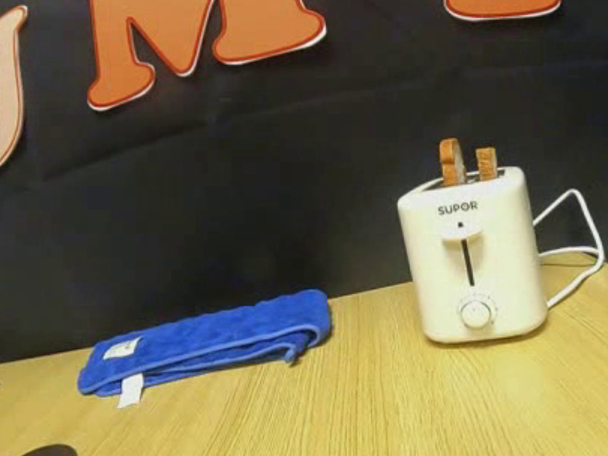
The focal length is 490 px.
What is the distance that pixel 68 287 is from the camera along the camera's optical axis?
76.0 centimetres

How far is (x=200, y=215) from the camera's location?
697mm

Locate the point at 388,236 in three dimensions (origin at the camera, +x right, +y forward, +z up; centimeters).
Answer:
(11.7, 66.3, -1.3)

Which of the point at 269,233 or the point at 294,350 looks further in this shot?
the point at 269,233

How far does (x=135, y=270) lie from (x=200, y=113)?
0.292 metres

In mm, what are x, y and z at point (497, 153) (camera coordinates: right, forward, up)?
(254, 602, 119)

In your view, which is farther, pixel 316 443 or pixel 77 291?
pixel 77 291

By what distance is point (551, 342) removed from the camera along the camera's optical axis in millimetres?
376

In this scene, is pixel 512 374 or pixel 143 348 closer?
pixel 512 374

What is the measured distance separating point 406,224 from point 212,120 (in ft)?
1.162

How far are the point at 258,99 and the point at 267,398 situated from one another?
0.433 meters

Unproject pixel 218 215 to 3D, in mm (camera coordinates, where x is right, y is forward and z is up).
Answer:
(-125, 693, 22)

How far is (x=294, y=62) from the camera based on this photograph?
2.024ft

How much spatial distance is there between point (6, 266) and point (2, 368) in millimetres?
247

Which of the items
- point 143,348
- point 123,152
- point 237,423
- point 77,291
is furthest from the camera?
point 77,291

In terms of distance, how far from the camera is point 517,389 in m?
0.317

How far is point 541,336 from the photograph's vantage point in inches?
15.48

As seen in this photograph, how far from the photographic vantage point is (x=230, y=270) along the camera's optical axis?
0.715 m

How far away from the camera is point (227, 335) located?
1.929 ft

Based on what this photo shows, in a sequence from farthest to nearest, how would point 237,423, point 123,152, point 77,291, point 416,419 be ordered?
point 77,291
point 123,152
point 237,423
point 416,419

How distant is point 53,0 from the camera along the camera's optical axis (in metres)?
0.630

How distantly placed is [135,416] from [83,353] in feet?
1.203

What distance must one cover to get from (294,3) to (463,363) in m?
0.550
